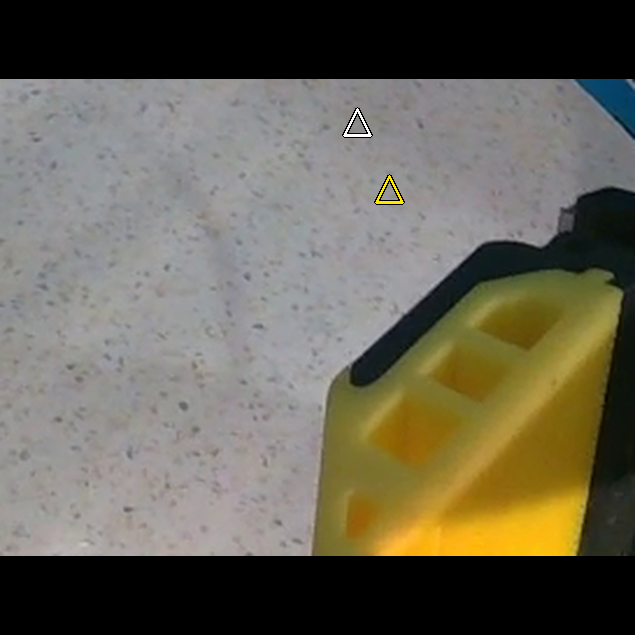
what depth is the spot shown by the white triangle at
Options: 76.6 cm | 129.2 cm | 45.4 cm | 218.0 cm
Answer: 45.4 cm
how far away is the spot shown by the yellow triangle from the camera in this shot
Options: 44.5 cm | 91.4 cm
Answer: 44.5 cm
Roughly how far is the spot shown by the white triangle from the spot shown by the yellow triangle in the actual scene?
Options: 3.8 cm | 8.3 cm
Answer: 3.8 cm
